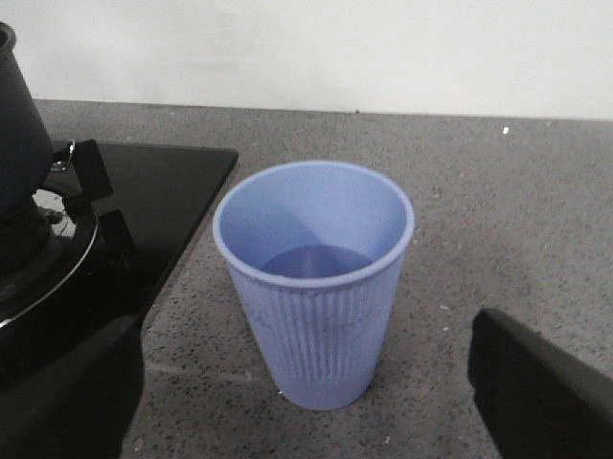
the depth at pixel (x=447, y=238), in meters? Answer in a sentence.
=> In camera coordinates, pixel (x=447, y=238) has a depth of 0.341m.
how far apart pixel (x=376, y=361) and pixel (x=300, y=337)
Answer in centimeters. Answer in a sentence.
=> Pixel (x=376, y=361) and pixel (x=300, y=337) are 6.7cm apart.
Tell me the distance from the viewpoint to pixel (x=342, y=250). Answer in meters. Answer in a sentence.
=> The range from the camera to pixel (x=342, y=250) is 0.239m.
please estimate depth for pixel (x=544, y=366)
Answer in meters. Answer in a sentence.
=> The distance between the lens and pixel (x=544, y=366) is 0.082m.
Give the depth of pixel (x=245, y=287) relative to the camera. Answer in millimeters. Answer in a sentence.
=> The z-distance from the camera to pixel (x=245, y=287) is 184mm.
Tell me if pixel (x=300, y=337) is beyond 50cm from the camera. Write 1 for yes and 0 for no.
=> 0
